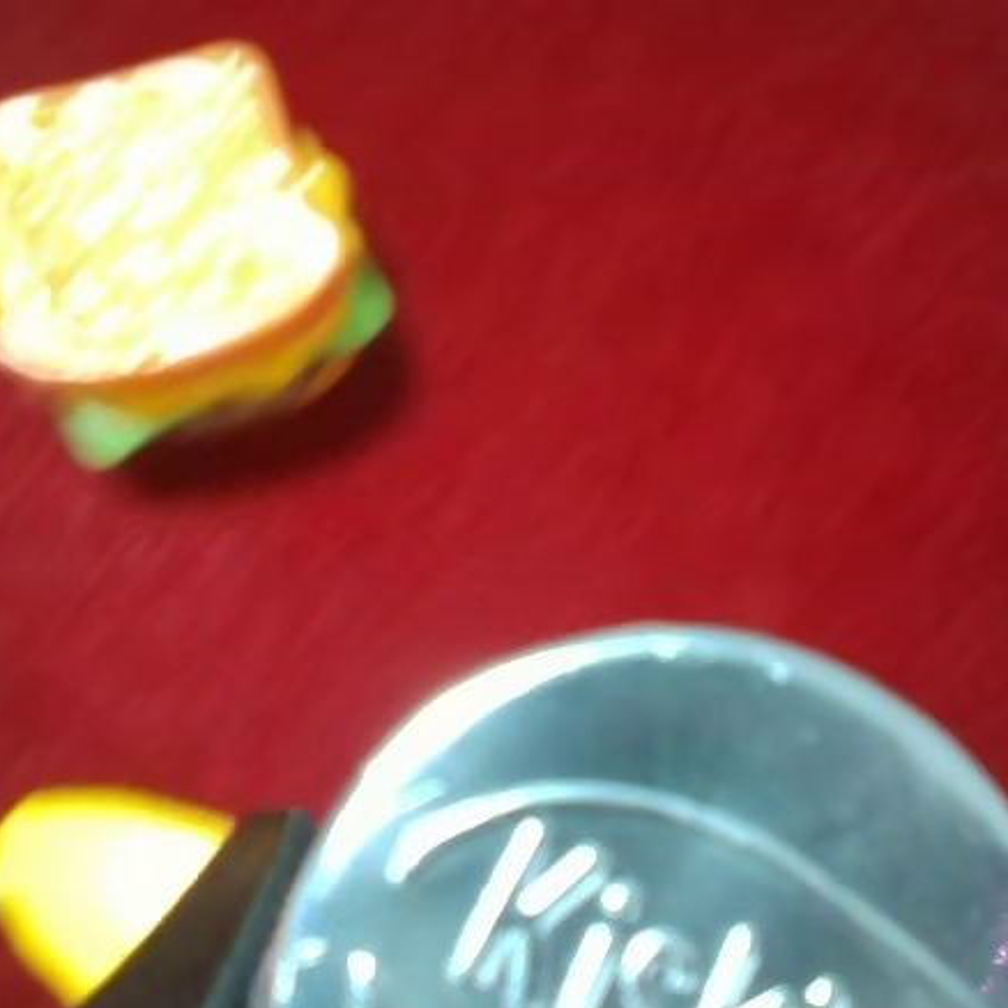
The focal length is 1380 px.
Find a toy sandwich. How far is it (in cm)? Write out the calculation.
Position in the image: (166, 263)
Opposite edges: (110, 75), (220, 419)
Size in pixels = √((220 - 110)² + (419 - 75)²) = 361 px
True size ≈ 5.3 cm
Depth = focal length × true size / size in pixels = 1380 × 5.3 / 361 = 20.3 cm
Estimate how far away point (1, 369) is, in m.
0.228
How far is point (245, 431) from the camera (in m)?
0.223
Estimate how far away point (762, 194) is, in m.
0.234
